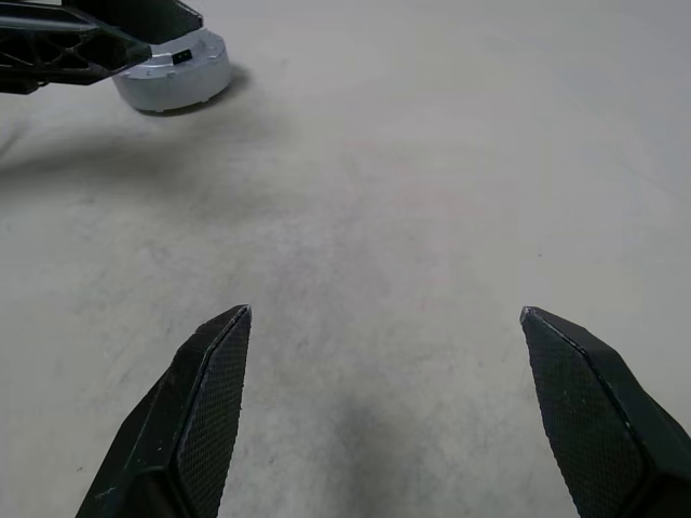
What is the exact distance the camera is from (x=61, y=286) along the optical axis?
195mm

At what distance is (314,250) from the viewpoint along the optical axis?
0.203 meters

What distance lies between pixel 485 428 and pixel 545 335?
0.206 feet

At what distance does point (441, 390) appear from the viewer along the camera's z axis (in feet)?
0.494

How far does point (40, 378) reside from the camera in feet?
0.539

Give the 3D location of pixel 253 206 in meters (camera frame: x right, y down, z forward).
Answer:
(-0.047, -0.027, 0.227)

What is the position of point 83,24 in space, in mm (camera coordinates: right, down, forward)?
(-86, -78, 139)

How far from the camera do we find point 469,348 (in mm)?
161

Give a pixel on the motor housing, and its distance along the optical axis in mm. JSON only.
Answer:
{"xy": [178, 79], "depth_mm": 253}

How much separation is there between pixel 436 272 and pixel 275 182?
0.106 m

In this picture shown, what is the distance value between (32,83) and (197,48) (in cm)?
11.6

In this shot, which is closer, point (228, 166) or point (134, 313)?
point (134, 313)

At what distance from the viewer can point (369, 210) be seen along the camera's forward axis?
8.65 inches

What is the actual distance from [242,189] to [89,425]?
0.445 feet

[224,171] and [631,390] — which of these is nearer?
[631,390]

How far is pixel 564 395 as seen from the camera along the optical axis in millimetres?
82

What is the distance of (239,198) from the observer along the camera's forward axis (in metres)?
0.231

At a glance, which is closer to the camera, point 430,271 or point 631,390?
point 631,390
